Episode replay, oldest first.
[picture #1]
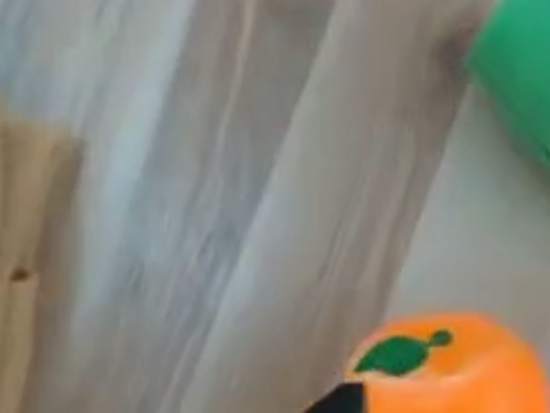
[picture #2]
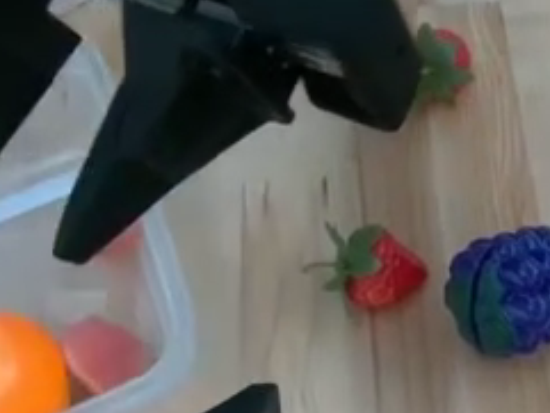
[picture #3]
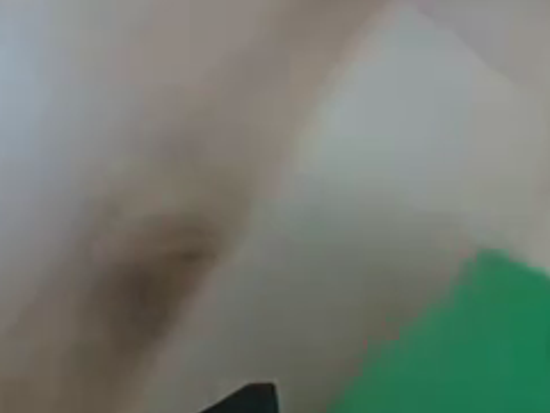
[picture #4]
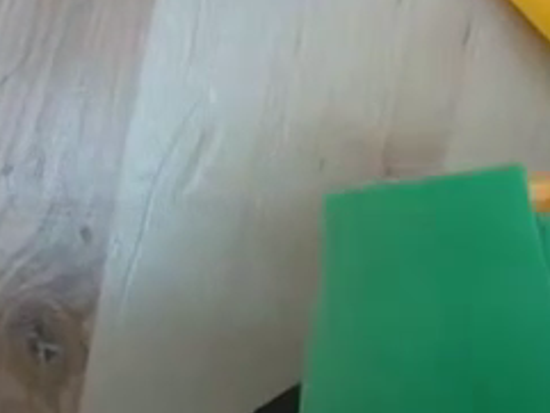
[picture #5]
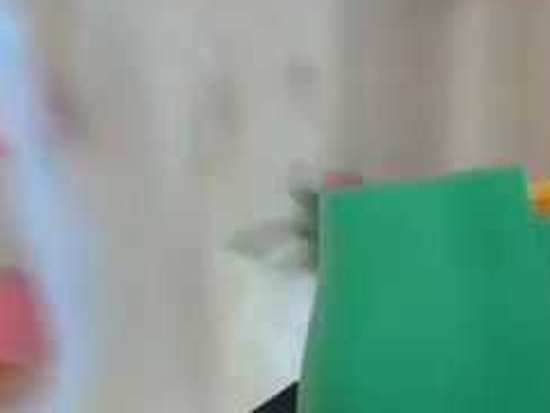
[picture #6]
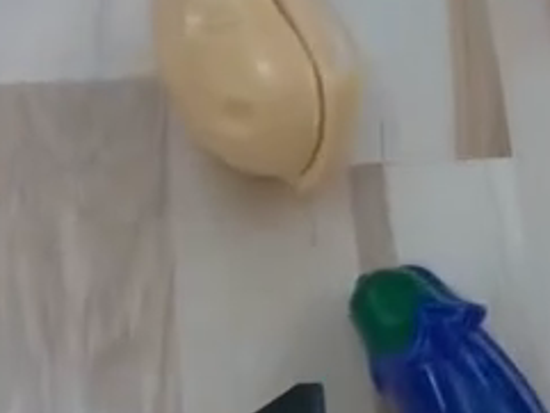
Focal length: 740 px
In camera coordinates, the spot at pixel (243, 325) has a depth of one hundred eighty millimetres.
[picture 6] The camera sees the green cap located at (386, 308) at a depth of one hundred sixty-two millimetres.
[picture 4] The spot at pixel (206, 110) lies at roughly one hundred seven millimetres from the camera.
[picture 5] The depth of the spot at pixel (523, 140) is two hundred nineteen millimetres.
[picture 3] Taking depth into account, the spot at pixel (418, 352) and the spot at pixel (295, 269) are twenty-nine millimetres apart.
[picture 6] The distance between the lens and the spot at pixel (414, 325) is one hundred fifty-seven millimetres.
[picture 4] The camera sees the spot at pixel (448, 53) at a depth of one hundred seven millimetres.
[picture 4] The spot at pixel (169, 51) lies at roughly one hundred seven millimetres from the camera.
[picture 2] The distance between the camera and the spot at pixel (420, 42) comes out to three hundred thirty-four millimetres.
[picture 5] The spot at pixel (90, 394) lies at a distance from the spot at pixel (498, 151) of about one hundred fifty-three millimetres.
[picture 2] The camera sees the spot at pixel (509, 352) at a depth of two hundred fifty-eight millimetres.
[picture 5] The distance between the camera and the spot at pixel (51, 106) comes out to two hundred sixty-six millimetres.
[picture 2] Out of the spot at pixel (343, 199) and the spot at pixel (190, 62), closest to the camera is the spot at pixel (190, 62).
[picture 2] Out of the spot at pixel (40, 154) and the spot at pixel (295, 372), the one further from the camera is the spot at pixel (40, 154).
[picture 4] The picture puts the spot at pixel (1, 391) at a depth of one hundred seven millimetres.
